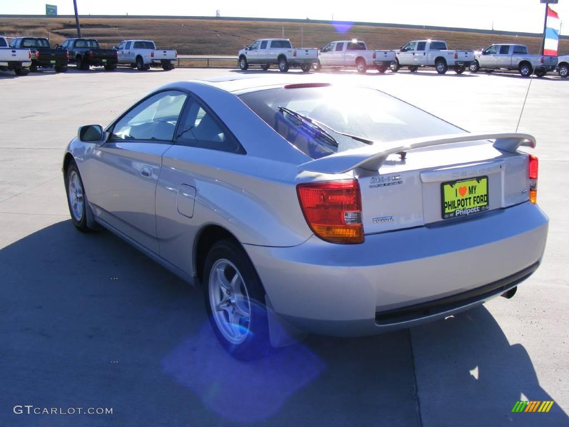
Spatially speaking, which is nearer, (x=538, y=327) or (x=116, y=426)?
(x=116, y=426)

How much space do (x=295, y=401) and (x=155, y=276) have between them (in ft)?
6.65

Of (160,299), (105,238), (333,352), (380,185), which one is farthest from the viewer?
(105,238)

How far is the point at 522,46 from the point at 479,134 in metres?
32.9

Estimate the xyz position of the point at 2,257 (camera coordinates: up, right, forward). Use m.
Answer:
(-0.39, -2.49, 4.98)

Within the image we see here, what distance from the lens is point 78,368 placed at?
3.29 m

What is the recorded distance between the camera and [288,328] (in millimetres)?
2992

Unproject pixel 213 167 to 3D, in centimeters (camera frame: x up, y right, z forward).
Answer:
(27, -42, 333)

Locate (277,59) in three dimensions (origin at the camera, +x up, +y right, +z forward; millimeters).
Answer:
(9599, -432, 35062)

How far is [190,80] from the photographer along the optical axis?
13.8 feet

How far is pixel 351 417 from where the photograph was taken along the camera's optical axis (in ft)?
9.29

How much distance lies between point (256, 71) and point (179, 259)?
3395 centimetres

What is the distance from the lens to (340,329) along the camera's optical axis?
280cm

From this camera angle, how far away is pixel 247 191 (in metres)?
3.05

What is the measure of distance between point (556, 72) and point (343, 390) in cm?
3945

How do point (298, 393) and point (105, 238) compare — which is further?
point (105, 238)

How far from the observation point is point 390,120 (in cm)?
379

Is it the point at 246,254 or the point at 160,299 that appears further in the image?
the point at 160,299

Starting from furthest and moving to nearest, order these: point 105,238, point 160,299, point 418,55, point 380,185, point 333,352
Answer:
point 418,55 > point 105,238 > point 160,299 > point 333,352 > point 380,185

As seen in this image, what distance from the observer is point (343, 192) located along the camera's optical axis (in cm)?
273

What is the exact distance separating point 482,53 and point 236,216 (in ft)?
114

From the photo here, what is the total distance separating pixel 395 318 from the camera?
111 inches

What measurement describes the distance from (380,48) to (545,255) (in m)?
66.3
